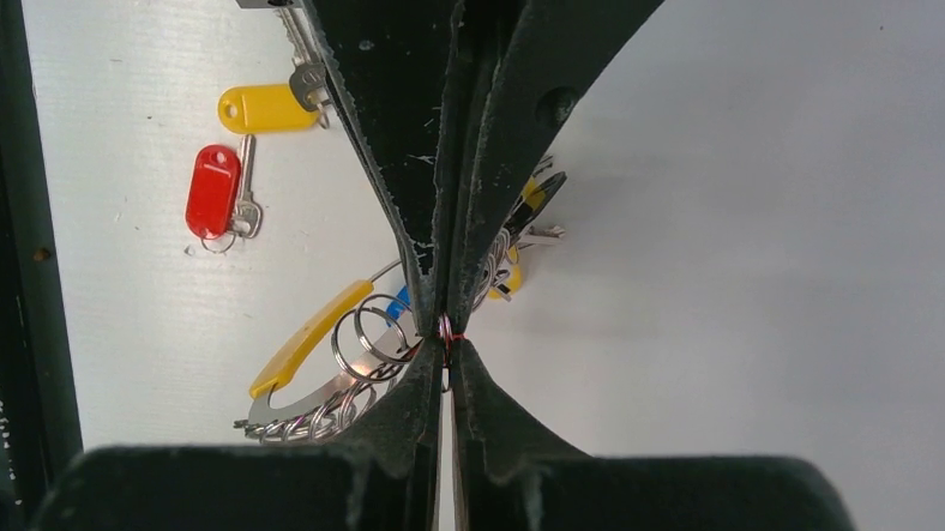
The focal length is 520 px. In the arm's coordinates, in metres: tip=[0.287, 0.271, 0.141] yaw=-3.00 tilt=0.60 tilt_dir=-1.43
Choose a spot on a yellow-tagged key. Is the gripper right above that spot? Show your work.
Yellow-tagged key: pixel (259, 108)
Where the gripper would land: (447, 247)
Error right in the image ~ -0.091 m
Error up in the image ~ 0.071 m
Image right, in the arm's axes = (cos(yaw), sin(yaw)) = (cos(-3.00), sin(-3.00)) = (-0.990, -0.141)
Image up, in the arm's axes = (-sin(yaw), cos(yaw)) = (0.141, -0.990)
Move = error right * image right + error up * image up = -0.091 * (-0.990, -0.141) + 0.071 * (0.141, -0.990) = (0.100, -0.057) m
New position = tip + move = (0.287, 0.271) + (0.100, -0.057) = (0.387, 0.214) m
Distance to move = sqrt(0.100**2 + (-0.057)**2) = 0.115 m
Lined up (within 0.02 m)? 0.115 >= 0.02, so no
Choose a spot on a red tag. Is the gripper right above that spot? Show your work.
Red tag: pixel (217, 162)
Where the gripper would land: (447, 247)
Error right in the image ~ -0.115 m
Error up in the image ~ 0.045 m
Image right, in the arm's axes = (cos(yaw), sin(yaw)) = (cos(-3.00), sin(-3.00)) = (-0.990, -0.141)
Image up, in the arm's axes = (-sin(yaw), cos(yaw)) = (0.141, -0.990)
Move = error right * image right + error up * image up = -0.115 * (-0.990, -0.141) + 0.045 * (0.141, -0.990) = (0.120, -0.028) m
New position = tip + move = (0.287, 0.271) + (0.120, -0.028) = (0.407, 0.243) m
Distance to move = sqrt(0.120**2 + (-0.028)**2) = 0.123 m
Lined up (within 0.02 m)? 0.123 >= 0.02, so no
